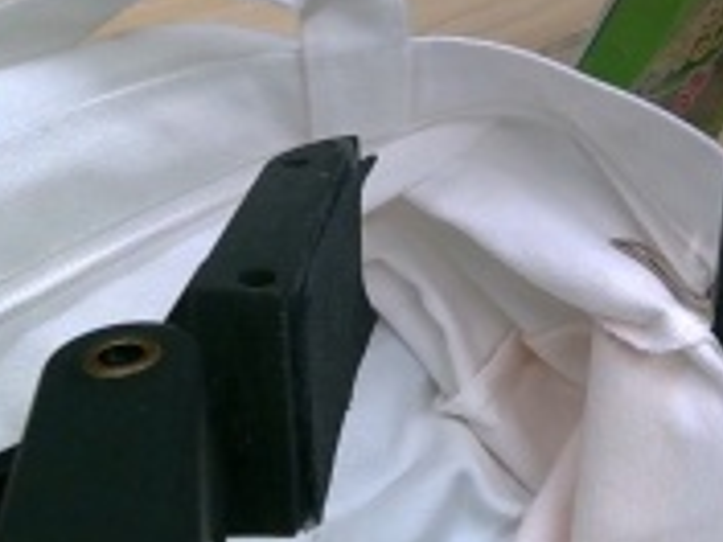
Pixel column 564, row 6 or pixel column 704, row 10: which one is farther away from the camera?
Pixel column 564, row 6

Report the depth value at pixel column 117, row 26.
0.329 m

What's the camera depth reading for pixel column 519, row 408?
0.248 m

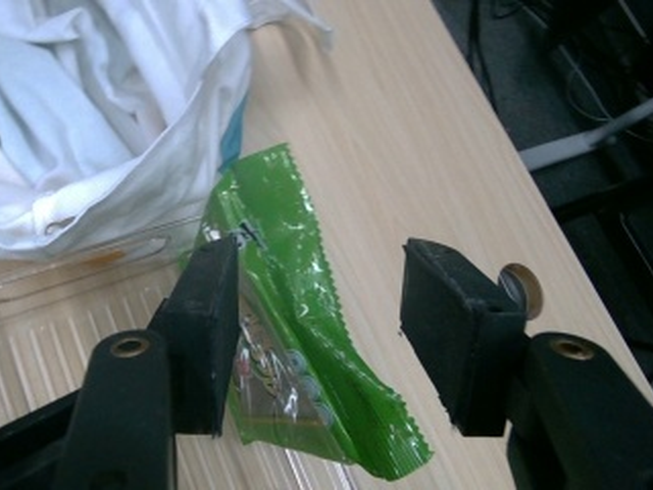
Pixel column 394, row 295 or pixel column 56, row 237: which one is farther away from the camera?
Pixel column 394, row 295

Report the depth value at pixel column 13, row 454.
0.057 m

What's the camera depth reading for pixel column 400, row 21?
0.433 m

